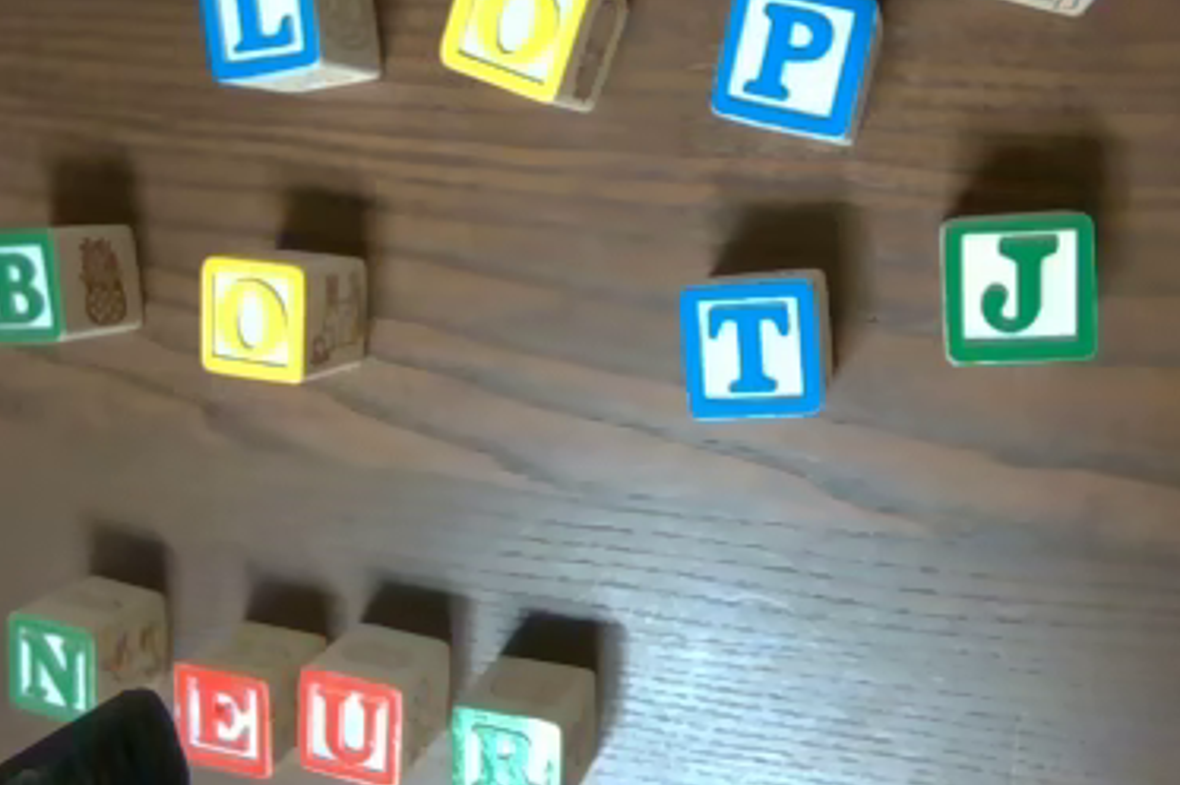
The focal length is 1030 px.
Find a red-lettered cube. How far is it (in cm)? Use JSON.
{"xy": [232, 682], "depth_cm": 27.9}
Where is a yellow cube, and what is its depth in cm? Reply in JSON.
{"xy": [283, 299], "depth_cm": 25.5}
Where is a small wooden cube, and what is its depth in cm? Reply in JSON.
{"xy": [523, 739], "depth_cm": 25.9}
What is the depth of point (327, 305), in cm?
26.4
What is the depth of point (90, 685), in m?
0.292
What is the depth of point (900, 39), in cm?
23.8
